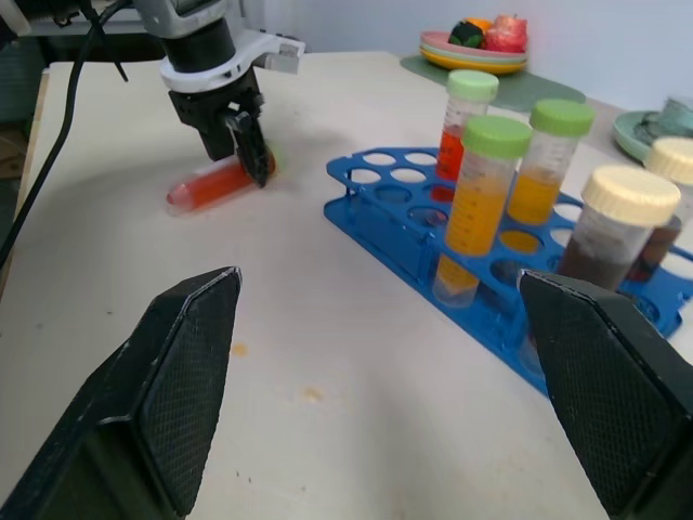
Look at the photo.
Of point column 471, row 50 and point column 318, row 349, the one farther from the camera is point column 471, row 50.
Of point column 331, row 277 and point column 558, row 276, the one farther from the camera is point column 331, row 277.
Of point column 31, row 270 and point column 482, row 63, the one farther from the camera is point column 482, row 63.
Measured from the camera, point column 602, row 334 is 70 millimetres away.
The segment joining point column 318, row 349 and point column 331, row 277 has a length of 65 millimetres.
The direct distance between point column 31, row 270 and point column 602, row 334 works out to 329 millimetres.
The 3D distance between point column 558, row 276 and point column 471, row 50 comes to 707 millimetres.
